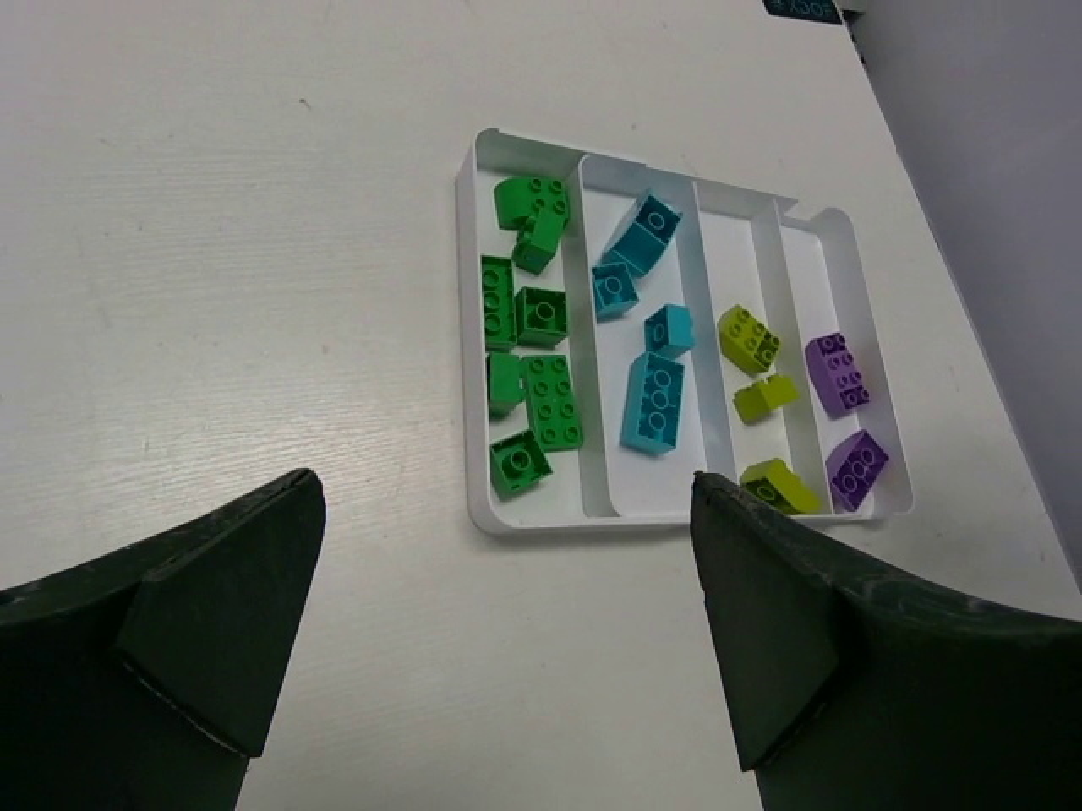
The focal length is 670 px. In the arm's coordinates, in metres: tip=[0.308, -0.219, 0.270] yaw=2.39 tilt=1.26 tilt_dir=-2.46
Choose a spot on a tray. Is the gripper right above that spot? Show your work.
Tray: at (465, 338)
Spot straight below the gripper: (342, 586)
Offset right in the picture ≈ 0.060 m
Offset up in the picture ≈ 0.156 m
Picture right, in the arm's axes = (cos(yaw), sin(yaw)) = (cos(2.39), sin(2.39)) = (-0.731, 0.683)
Picture up, in the arm's axes = (-sin(yaw), cos(yaw)) = (-0.683, -0.731)
Move = offset right × picture right + offset up × picture up = 0.060 × (-0.731, 0.683) + 0.156 × (-0.683, -0.731) = (-0.150, -0.073) m
Target = tip + move = (0.308, -0.219) + (-0.150, -0.073) = (0.158, -0.292) m
Distance to move = √((-0.150)² + (-0.073)²) = 0.167 m
Lined up (within 0.02 m)? 0.167 ≥ 0.02, so no
